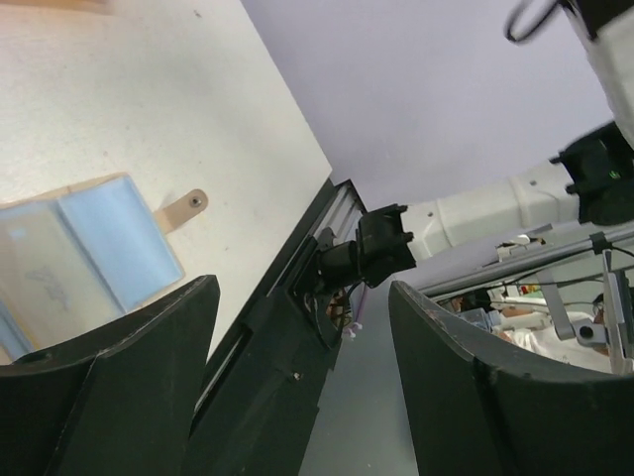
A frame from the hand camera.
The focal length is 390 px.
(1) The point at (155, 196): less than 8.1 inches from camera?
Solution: no
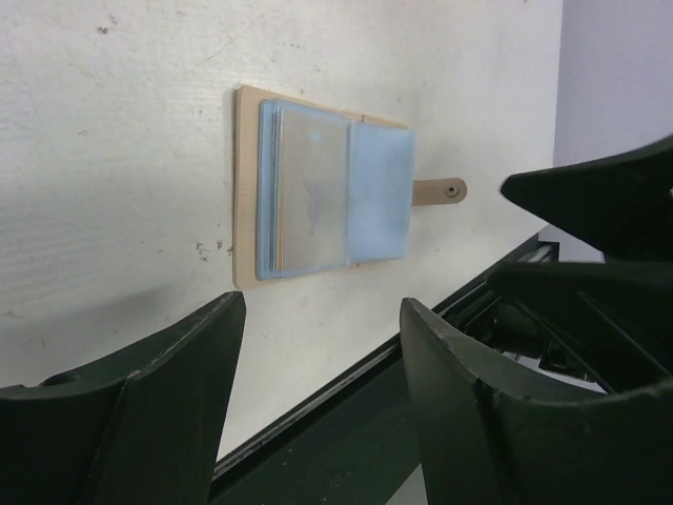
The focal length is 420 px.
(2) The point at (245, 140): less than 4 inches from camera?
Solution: no
